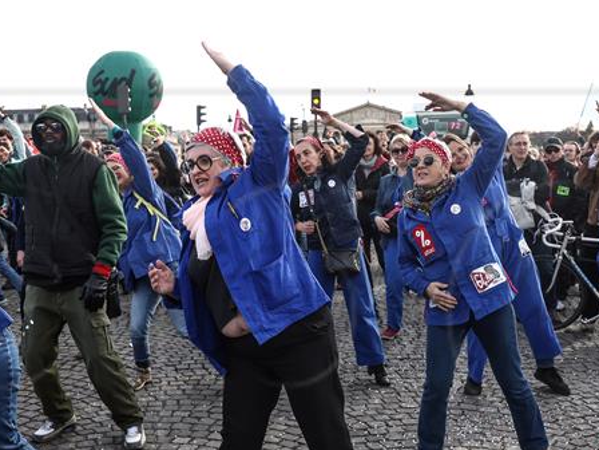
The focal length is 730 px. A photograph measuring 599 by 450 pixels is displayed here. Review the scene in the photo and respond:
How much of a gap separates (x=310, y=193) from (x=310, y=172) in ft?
0.57

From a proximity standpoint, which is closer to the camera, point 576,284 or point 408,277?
point 408,277

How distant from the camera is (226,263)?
292 centimetres

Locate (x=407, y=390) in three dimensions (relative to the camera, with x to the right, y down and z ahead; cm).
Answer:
(81, 125, 546)

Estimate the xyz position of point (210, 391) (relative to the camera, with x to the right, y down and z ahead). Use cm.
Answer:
(-68, 127, 549)

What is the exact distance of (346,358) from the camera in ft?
20.8

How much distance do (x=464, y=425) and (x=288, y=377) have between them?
2163mm

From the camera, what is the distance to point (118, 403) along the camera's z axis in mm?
4368

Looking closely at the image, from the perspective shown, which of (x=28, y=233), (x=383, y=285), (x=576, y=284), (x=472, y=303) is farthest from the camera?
(x=383, y=285)

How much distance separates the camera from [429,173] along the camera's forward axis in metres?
3.98

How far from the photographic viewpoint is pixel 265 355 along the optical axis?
3.00m

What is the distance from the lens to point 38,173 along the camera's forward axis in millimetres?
4413

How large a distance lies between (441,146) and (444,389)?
51.9 inches

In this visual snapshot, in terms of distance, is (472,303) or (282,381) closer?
(282,381)

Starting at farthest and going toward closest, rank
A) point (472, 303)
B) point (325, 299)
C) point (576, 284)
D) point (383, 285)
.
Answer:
1. point (383, 285)
2. point (576, 284)
3. point (472, 303)
4. point (325, 299)

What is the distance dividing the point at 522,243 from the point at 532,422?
1.78 m

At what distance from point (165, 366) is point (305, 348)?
11.5ft

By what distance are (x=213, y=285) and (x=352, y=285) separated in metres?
2.80

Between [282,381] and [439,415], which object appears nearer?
[282,381]

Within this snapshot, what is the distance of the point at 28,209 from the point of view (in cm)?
441

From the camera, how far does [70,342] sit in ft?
23.2

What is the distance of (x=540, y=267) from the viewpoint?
7.50 meters

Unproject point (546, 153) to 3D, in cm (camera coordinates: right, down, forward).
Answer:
(308, -89, 919)
